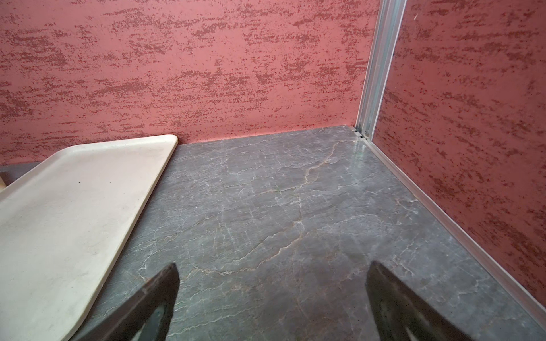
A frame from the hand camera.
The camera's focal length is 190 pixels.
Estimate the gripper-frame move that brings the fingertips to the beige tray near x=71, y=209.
Left: 310 mm / down: 105 mm / forward: 182 mm.
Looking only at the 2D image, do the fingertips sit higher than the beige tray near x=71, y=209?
No.
